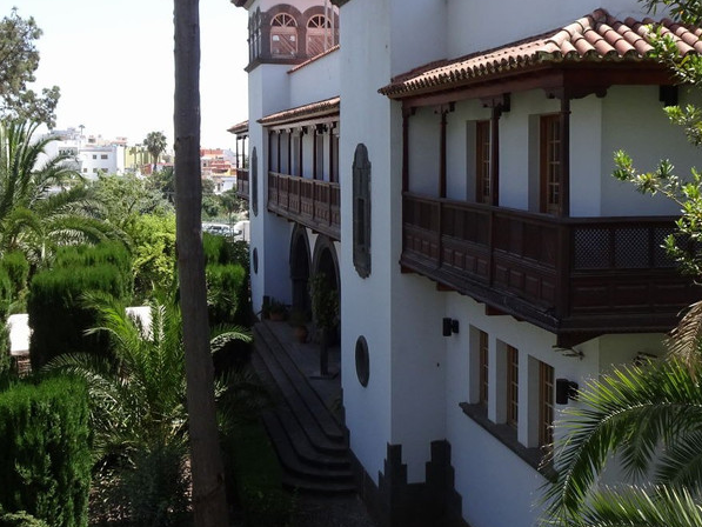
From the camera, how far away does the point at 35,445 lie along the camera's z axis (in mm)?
10148

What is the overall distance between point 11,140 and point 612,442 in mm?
18768

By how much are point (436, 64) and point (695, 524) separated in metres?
9.36

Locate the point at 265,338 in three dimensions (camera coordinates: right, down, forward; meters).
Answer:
(-2.31, 2.01, 26.62)

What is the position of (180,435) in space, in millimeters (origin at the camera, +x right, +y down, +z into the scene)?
(-2584, 2610, 15124)

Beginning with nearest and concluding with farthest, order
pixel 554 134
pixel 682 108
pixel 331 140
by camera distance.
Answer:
pixel 682 108, pixel 554 134, pixel 331 140

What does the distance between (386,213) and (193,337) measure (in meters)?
3.54

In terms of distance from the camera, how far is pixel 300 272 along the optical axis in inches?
1091

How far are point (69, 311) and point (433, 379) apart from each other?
6.41m

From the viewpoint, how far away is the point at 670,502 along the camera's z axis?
18.5 ft

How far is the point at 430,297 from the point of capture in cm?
1454

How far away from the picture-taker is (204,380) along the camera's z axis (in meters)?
13.1

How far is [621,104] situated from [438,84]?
2.95 m

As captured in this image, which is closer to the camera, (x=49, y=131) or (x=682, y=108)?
(x=682, y=108)

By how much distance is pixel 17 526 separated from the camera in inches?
393

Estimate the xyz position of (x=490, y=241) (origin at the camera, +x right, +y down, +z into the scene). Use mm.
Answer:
(1544, -240, 10583)

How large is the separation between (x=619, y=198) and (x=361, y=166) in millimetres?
6977

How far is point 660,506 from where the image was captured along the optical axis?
223 inches

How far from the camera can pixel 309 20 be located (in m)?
28.1

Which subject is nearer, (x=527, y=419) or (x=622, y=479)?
(x=622, y=479)

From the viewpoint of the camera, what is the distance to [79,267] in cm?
1781

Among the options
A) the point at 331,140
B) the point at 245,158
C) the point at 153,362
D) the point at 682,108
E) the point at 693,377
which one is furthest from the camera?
the point at 245,158

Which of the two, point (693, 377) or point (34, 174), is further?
point (34, 174)
